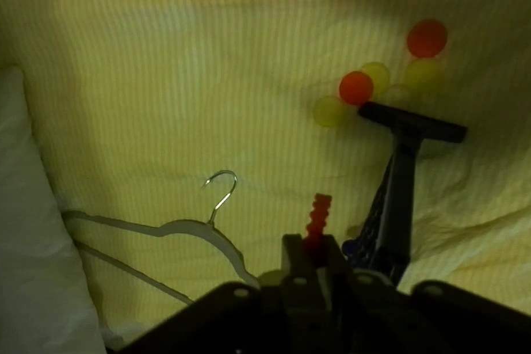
Say right or left: which way should the red disc at (x=428, y=33) move to be centred horizontally in this photo?

left

Considering only the vertical axis of the image, is the red disc at (x=428, y=33) down or up from the yellow disc at (x=328, y=110)?

up

Tell me whether the yellow disc at (x=328, y=110) is left or right of the red disc at (x=428, y=33) in the image.

left

Hey, quick question: would the yellow disc at (x=328, y=110) be too wide for the gripper if the fingers open to 2.2 cm? Reply YES or NO.

YES

